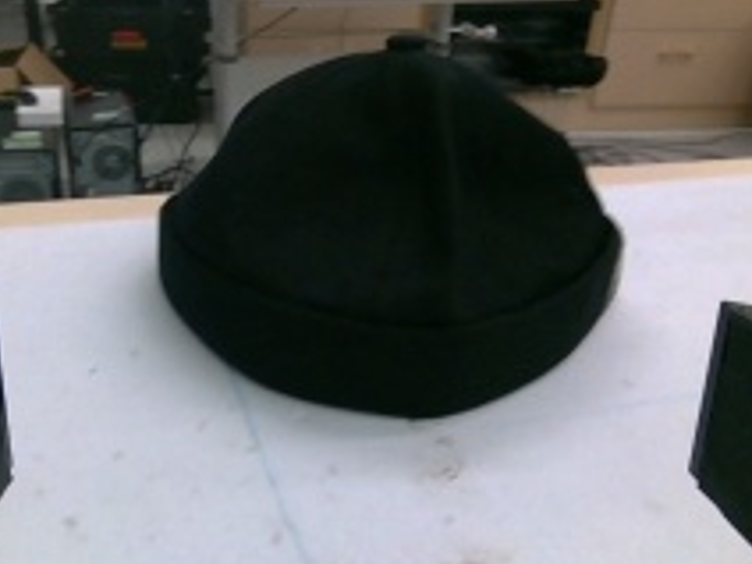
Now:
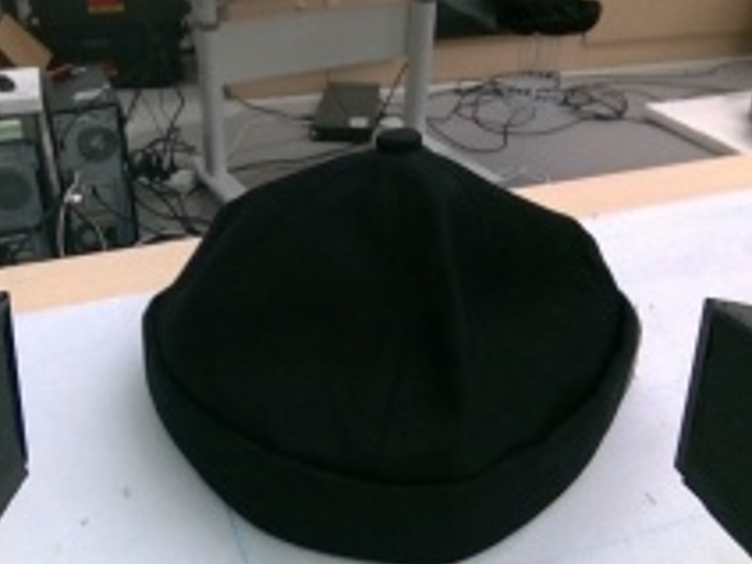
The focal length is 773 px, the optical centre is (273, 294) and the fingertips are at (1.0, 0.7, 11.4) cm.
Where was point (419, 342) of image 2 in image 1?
[416, 209]
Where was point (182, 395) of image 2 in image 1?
[193, 259]
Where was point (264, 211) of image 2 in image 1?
[280, 97]
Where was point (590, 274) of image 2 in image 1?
[577, 192]
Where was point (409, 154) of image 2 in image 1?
[415, 51]
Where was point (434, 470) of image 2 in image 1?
[427, 314]
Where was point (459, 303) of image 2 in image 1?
[454, 176]
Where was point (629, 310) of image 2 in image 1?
[612, 229]
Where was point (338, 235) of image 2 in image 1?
[347, 116]
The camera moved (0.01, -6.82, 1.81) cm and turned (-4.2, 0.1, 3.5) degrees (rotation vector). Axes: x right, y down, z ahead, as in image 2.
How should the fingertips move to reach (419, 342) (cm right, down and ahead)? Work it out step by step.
Match in image 1: (416, 209)
Lens distortion: small
Without the rotation = (416, 209) rotated by (4.2, -0.1, -3.5) degrees = (409, 142)
Disparity in y = 142 - 342 = -200 px
Pixels from centre = 142 - 294 = -152 px
Depth = (focal length · move down - pixels from centre · move ahead) / disparity = (773 · (-6.82) - (-152) · 1.81) / (-200) = (-5271.86 - (-275.12)) / (-200) = -4996.74 / (-200) = 25.0 cm
Right of the camera = (x - centre x) · depth / focal length = (419 - 273) · 25.0 / 773 = 4.7 cm
Down from the camera = (y - centre y) · depth / focal length = (342 - 294) · 25.0 / 773 = 1.6 cm
Offset = (right, down, depth) - fingertips = (4.7, 1.6, 25.0) - (1.0, 0.7, 11.4) = (3.7, 0.9, 13.6) cm
Between the fingers? no
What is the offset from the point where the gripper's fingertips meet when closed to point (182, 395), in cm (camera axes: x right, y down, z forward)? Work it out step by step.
Match in image 1: (193, 259)
Lens distortion: small
Without the rotation = (193, 259) rotated by (4.2, -0.1, -3.5) degrees = (187, 207)
Disparity in y = 207 - 395 = -188 px
Pixels from centre = 207 - 294 = -87 px
Depth = (focal length · move down - pixels from centre · move ahead) / disparity = (773 · (-6.82) - (-87) · 1.81) / (-188) = (-5271.86 - (-157.47)) / (-188) = -5114.39 / (-188) = 27.2 cm
Right of the camera = (x - centre x) · depth / focal length = (182 - 273) · 27.2 / 773 = -3.2 cm
Down from the camera = (y - centre y) · depth / focal length = (395 - 294) · 27.2 / 773 = 3.6 cm
Offset = (right, down, depth) - fingertips = (-3.2, 3.6, 27.2) - (1.0, 0.7, 11.4) = (-4.2, 2.9, 15.8) cm
Between the fingers? no
